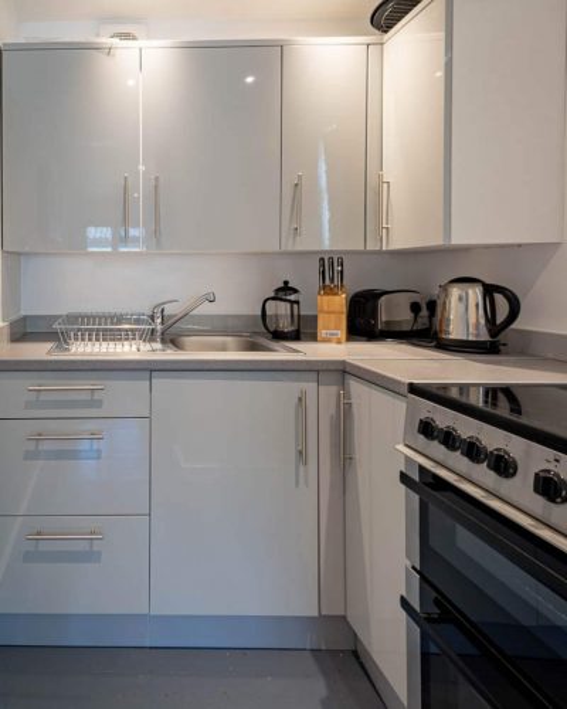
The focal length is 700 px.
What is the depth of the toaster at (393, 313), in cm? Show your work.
Opposite edges: (347, 315), (429, 316)
Real span ≈ 31.3 cm
Span in pixels = √((429 − 347)² + (316 − 315)²) = 82 px
Distance from the camera = focal length × real span / span in pixels = 700 × 31.3 / 82 = 267.2 cm
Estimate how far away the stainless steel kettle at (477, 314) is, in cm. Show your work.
Opposite edges: (434, 314), (519, 314)
Real span ≈ 26.1 cm
Span in pixels = 519 − 434 = 85 px
Distance from the camera = focal length × real span / span in pixels = 700 × 26.1 / 85 = 214.9 cm
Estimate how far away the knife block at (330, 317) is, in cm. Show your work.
Opposite edges: (333, 292), (333, 343)
Real span ≈ 18.7 cm
Span in pixels = 343 − 292 = 51 px
Distance from the camera = focal length × real span / span in pixels = 700 × 18.7 / 51 = 256.7 cm
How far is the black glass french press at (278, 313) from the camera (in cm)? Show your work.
Opposite edges: (284, 280), (284, 340)
Real span ≈ 23.5 cm
Span in pixels = 340 − 280 = 60 px
Distance from the camera = focal length × real span / span in pixels = 700 × 23.5 / 60 = 274.2 cm
